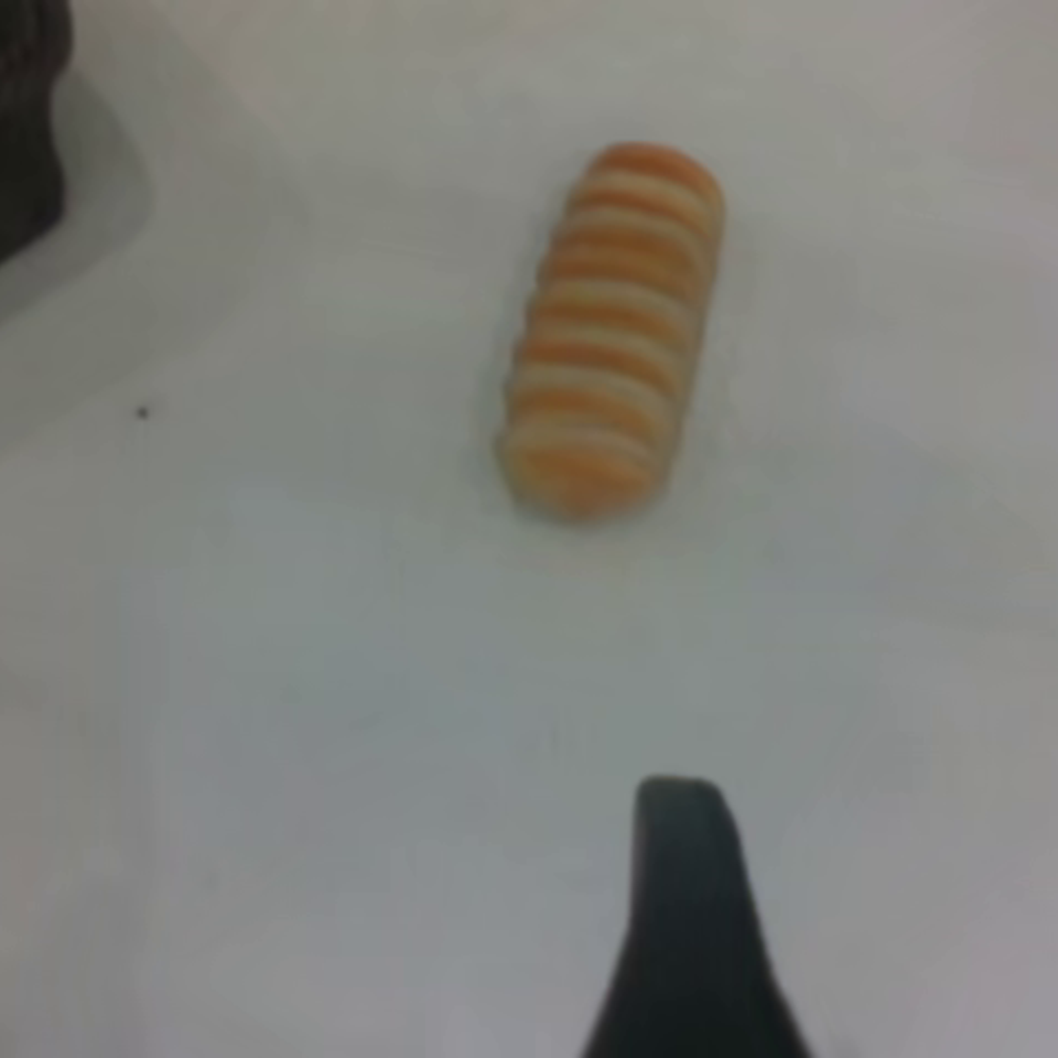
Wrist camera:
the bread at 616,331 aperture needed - 6.3 cm
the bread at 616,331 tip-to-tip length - 14.2 cm
